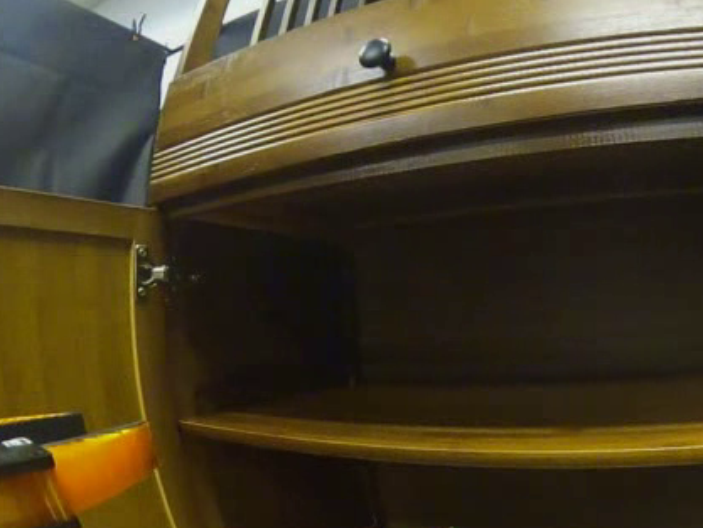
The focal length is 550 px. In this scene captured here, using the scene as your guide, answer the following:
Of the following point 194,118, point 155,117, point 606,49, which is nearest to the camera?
point 606,49

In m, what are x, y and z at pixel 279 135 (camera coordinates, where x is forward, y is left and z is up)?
(0.468, 0.071, 0.125)

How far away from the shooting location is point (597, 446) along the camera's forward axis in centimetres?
32.3

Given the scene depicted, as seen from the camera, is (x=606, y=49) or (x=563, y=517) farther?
(x=563, y=517)

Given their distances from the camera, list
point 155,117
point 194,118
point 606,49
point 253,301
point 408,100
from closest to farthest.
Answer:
point 606,49, point 408,100, point 194,118, point 253,301, point 155,117

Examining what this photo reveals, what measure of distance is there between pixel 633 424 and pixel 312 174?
0.35m

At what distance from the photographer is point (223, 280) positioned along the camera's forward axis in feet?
2.14

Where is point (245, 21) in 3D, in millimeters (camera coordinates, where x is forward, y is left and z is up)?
(1328, 351, 718)

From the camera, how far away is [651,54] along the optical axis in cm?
29.5

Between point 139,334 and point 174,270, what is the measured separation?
3.55 inches

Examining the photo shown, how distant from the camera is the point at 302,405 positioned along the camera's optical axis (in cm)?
63.0

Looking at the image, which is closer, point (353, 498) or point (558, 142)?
point (558, 142)

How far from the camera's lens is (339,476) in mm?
787

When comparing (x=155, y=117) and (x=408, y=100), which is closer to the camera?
(x=408, y=100)

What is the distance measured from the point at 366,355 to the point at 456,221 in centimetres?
28.0

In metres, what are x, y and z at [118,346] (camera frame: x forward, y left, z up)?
(0.510, 0.245, -0.086)

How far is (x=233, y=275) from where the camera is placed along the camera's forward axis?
2.198ft

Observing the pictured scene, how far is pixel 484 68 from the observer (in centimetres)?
36.6

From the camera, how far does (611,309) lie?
2.235ft

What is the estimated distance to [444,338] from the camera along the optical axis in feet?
2.64

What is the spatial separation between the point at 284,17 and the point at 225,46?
628mm

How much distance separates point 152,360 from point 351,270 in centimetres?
41.3

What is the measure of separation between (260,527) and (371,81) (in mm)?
586
